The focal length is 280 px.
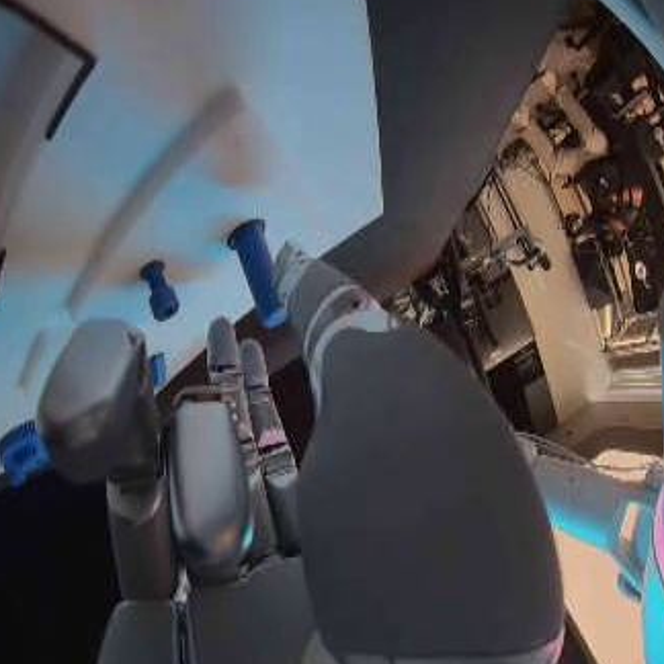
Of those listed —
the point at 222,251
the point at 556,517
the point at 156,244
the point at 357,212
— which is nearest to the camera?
the point at 156,244

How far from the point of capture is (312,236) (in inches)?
7.90

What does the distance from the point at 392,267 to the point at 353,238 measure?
0.620 ft

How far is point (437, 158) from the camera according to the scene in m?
0.198

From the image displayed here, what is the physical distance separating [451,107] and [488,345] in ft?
4.575

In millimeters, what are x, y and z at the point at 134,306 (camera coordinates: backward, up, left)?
(-128, 15, 107)

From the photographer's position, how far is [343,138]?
5.11 inches

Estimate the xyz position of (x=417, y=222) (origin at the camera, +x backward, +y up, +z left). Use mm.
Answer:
(-306, 103, -97)

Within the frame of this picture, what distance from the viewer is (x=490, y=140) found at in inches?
7.99

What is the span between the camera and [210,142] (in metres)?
0.087

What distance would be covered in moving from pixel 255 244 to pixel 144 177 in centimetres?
6.0

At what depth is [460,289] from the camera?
1.943 ft

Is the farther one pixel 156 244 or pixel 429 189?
pixel 429 189

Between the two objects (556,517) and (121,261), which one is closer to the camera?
(121,261)

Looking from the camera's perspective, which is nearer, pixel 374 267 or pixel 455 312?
pixel 374 267

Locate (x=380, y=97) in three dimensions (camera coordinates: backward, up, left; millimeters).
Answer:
(-118, 92, -23)

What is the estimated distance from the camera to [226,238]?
0.138 m

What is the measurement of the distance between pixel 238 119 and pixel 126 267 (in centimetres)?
7.0

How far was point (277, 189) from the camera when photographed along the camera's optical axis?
5.25 inches

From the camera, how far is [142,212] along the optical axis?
0.290 feet

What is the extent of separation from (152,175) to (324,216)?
120 millimetres

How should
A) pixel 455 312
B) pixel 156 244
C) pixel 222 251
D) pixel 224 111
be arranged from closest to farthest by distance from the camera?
1. pixel 224 111
2. pixel 156 244
3. pixel 222 251
4. pixel 455 312

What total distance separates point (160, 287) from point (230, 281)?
6.8 centimetres
